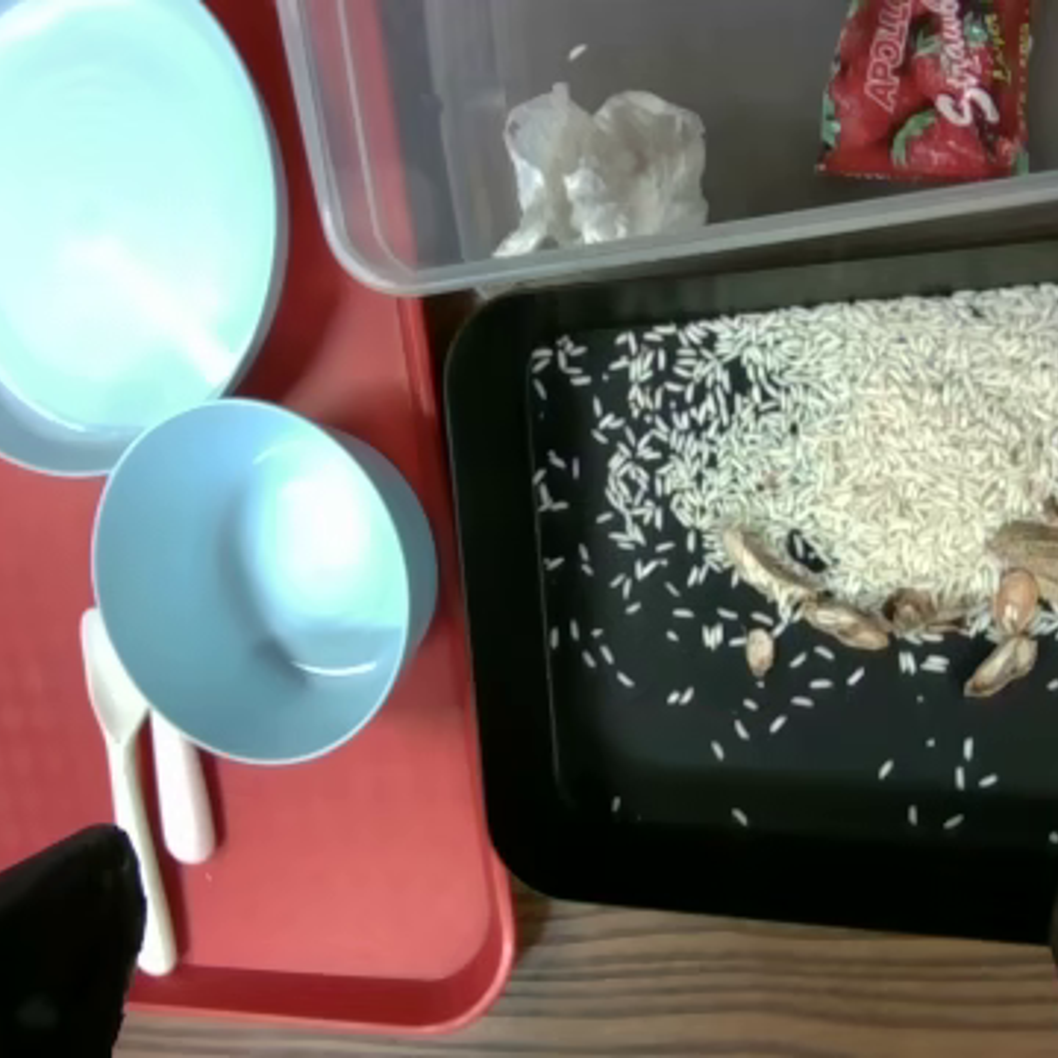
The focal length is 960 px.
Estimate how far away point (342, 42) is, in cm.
21.9
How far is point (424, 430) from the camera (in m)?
0.326
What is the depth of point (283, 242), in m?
0.316
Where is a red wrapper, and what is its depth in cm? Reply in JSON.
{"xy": [930, 86], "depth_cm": 25.6}
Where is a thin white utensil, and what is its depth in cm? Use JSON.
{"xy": [124, 777], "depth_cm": 38.5}
